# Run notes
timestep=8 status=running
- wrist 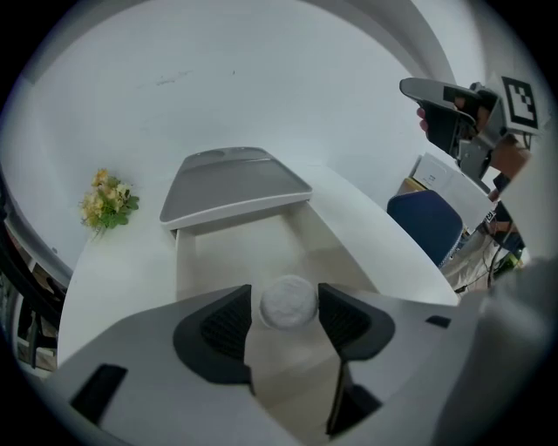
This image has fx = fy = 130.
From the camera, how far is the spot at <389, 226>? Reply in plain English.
The spot at <389, 226> is at a depth of 29.9 cm.

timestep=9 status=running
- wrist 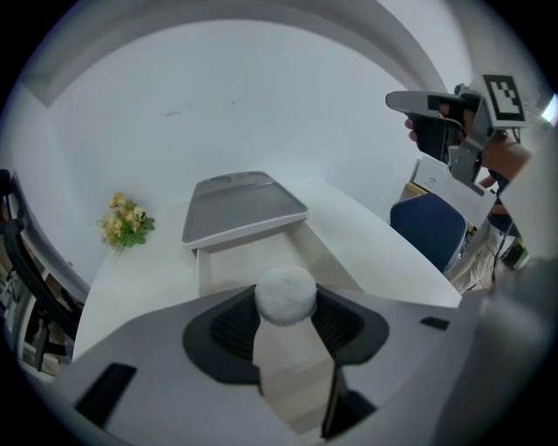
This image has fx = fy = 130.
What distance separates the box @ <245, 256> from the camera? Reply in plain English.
Along the camera's viewing axis, the box @ <245, 256> is 23.4 cm out.

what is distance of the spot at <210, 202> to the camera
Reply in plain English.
The estimated depth of the spot at <210, 202> from the camera is 22.7 cm.

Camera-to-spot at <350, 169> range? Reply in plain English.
The image puts the spot at <350, 169> at a depth of 56.1 cm.

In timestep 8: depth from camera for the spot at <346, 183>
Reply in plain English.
The spot at <346, 183> has a depth from the camera of 44.1 cm.

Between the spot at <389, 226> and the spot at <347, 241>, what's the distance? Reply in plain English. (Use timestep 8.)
The spot at <389, 226> and the spot at <347, 241> sit about 16.9 cm from each other.

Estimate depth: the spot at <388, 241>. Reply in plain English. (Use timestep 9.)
The distance from the camera to the spot at <388, 241> is 29.7 cm.

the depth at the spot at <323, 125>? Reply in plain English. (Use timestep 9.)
Along the camera's viewing axis, the spot at <323, 125> is 39.8 cm out.

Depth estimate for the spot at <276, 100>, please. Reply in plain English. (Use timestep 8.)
The z-distance from the camera to the spot at <276, 100> is 29.1 cm.

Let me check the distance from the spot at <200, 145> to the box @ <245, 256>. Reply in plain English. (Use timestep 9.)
The spot at <200, 145> and the box @ <245, 256> sit about 34.4 cm from each other.

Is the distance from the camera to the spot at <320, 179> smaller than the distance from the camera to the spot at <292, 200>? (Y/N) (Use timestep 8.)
N

